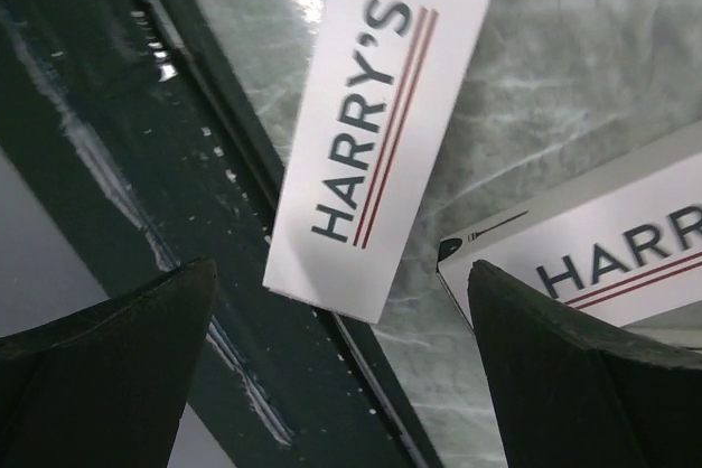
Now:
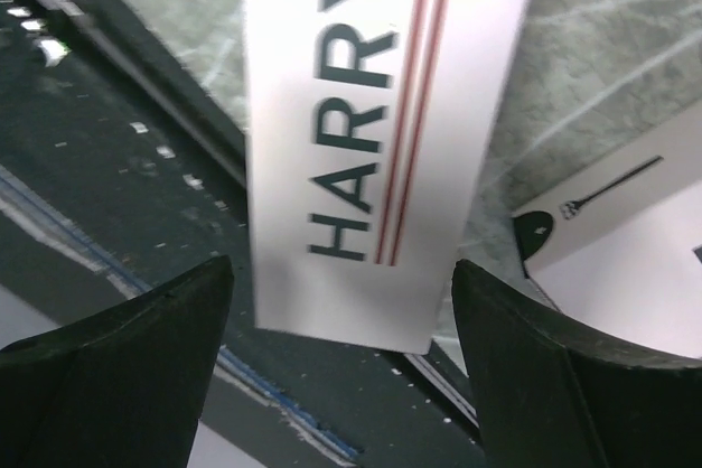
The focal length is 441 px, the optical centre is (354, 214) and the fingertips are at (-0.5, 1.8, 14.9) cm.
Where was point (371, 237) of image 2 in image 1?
[353, 226]
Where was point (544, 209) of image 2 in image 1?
[459, 237]
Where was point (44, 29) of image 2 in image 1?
[167, 58]
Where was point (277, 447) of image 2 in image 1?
[230, 416]
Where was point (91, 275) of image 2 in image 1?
[134, 230]
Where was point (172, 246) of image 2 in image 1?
[200, 221]
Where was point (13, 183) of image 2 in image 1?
[102, 151]
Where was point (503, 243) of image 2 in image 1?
[432, 261]
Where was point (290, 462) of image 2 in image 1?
[236, 435]
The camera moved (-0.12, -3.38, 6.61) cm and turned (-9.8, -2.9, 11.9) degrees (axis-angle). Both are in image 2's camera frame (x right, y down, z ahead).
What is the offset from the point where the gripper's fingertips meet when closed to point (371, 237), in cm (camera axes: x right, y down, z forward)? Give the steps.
In image 1: (353, 226)
Lens distortion: small
With the camera's turn undone = (353, 226) rotated by (9.8, 2.9, -11.9) degrees = (370, 148)
Shift in y = 148 - 237 = -89 px
Pixels from centre = 148 - 214 = -66 px
Depth = (focal length × move down - pixels from centre × move ahead) / shift = (441 × (-3.38) - (-66) × 6.61) / (-89) = (-1490.58 - (-436.26)) / (-89) = -1054.32 / (-89) = 11.8 cm
Right of the camera = (x - centre x) × depth / focal length = (371 - 354) × 11.8 / 441 = 0.5 cm
Down from the camera = (y - centre y) × depth / focal length = (237 - 214) × 11.8 / 441 = 0.6 cm
From the fingertips = (right, down, depth) - fingertips = (0.5, 0.6, 11.8) - (-0.5, 1.8, 14.9) = (1.0, -1.2, -3.1) cm
Is that point where the fingertips would close? no
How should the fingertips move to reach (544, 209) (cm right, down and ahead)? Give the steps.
In image 1: (459, 237)
Lens distortion: small
With the camera's turn undone = (459, 237) rotated by (9.8, 2.9, -11.9) degrees = (479, 136)
Shift in y = 136 - 209 = -73 px
Pixels from centre = 136 - 214 = -78 px
Depth = (focal length × move down - pixels from centre × move ahead) / shift = (441 × (-3.38) - (-78) × 6.61) / (-73) = (-1490.58 - (-515.58)) / (-73) = -975 / (-73) = 13.4 cm
Right of the camera = (x - centre x) × depth / focal length = (544 - 354) × 13.4 / 441 = 5.8 cm
Down from the camera = (y - centre y) × depth / focal length = (209 - 214) × 13.4 / 441 = -0.2 cm
From the fingertips = (right, down, depth) - fingertips = (5.8, -0.2, 13.4) - (-0.5, 1.8, 14.9) = (6.3, -2.0, -1.5) cm
Is that point where the fingertips would close? no
